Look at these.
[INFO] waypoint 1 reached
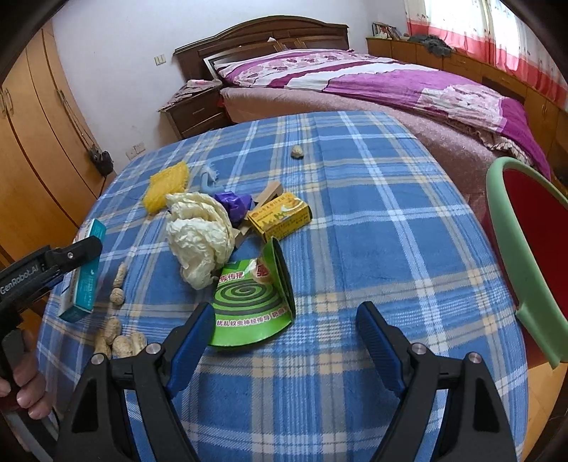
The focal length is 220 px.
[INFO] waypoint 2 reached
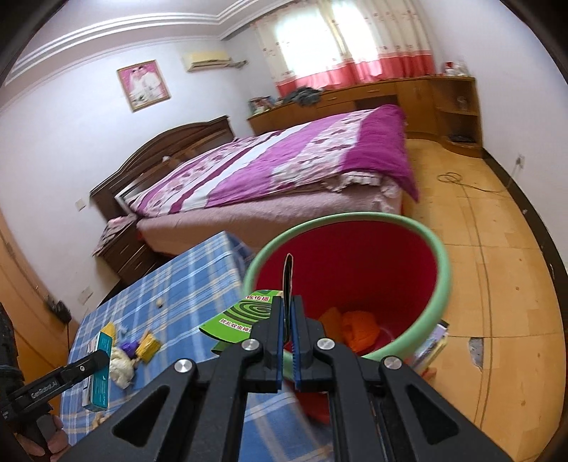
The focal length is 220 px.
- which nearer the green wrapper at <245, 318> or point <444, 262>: green wrapper at <245, 318>
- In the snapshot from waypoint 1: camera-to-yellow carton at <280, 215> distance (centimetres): 15.9
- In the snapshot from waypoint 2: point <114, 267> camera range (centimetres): 139.1
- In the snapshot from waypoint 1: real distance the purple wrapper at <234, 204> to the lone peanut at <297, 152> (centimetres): 11.7
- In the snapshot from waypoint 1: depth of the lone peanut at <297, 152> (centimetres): 23.4
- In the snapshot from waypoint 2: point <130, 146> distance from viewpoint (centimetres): 167.7
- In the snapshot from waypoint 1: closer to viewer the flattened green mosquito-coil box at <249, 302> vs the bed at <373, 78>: flattened green mosquito-coil box
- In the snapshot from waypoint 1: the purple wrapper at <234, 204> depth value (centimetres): 16.3
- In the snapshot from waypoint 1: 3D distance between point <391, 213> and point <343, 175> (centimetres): 6.5
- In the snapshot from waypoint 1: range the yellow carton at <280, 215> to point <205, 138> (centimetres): 29.3
